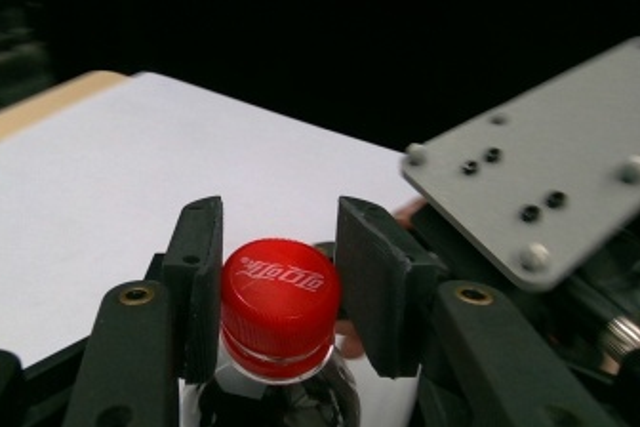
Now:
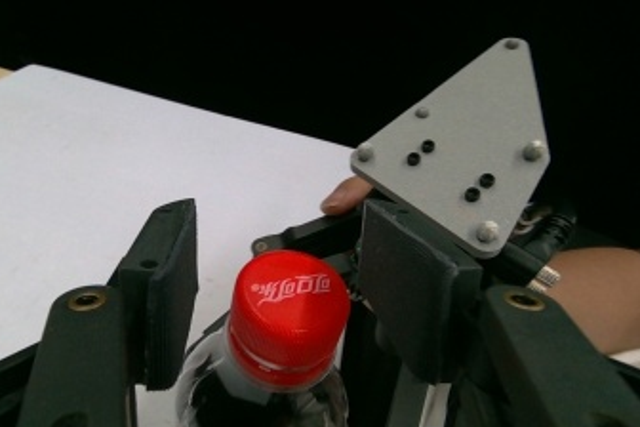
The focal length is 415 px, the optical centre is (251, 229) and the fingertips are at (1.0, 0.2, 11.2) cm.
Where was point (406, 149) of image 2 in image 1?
[466, 156]
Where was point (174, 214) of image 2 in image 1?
[205, 211]
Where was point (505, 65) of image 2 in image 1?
[630, 68]
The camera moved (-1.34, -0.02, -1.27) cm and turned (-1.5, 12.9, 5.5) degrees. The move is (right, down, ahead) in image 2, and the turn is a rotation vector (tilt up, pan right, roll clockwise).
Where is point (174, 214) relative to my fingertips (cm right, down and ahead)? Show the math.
In image 1: (205, 211)
Lens distortion: small
With the camera's turn undone = (205, 211) rotated by (1.5, -12.9, -5.5) degrees = (104, 208)
Parallax in x = 104 - 174 = -70 px
Pixels from centre = 104 - 251 = -147 px
Depth = (focal length * move right - pixels from centre * move ahead) / parallax = (415 * (-1.34) - (-147) * (-1.27)) / (-70) = (-556.1 - 186.69) / (-70) = -742.79 / (-70) = 10.6 cm
Right of the camera = (x - centre x) * depth / focal length = (174 - 251) * 10.6 / 415 = -2.0 cm
Down from the camera = (y - centre y) * depth / focal length = (214 - 229) * 10.6 / 415 = -0.4 cm
From the fingertips = (right, down, depth) - fingertips = (-2.0, -0.4, 10.6) - (1.0, 0.2, 11.2) = (-3.0, -0.6, -0.6) cm
Would closing now pinch that exact spot? maybe
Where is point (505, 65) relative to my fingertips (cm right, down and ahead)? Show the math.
In image 1: (630, 68)
Lens distortion: too large to triangulate
Depth: about 16.2 cm
Right of the camera = (x - centre x) * depth / focal length = (505 - 251) * 16.2 / 415 = 9.9 cm
Down from the camera = (y - centre y) * depth / focal length = (65 - 229) * 16.2 / 415 = -6.4 cm
From the fingertips = (right, down, depth) - fingertips = (9.9, -6.4, 16.2) - (1.0, 0.2, 11.2) = (8.9, -6.6, 5.0) cm
Would closing now pinch that exact spot? no
